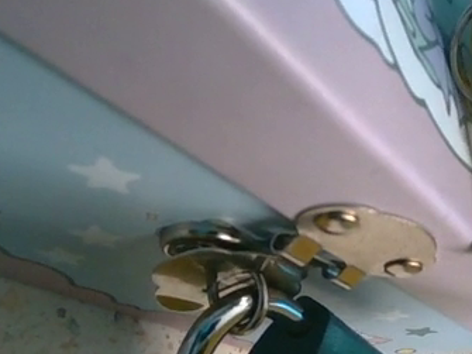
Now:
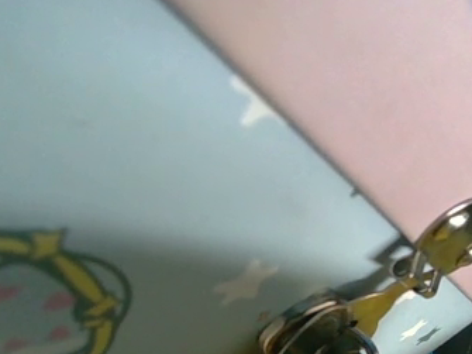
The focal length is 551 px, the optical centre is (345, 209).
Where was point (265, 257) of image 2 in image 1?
moved
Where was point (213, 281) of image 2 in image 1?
moved
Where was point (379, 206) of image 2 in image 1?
moved
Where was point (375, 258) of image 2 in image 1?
moved
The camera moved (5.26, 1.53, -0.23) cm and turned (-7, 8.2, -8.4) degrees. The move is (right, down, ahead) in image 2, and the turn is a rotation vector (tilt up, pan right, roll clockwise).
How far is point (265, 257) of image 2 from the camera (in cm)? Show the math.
In image 1: it moved, so can't triangulate
Depth by eye ~ 6.2 cm
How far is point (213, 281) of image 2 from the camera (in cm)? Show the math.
In image 1: it moved, so can't triangulate
Depth by eye ~ 6.0 cm
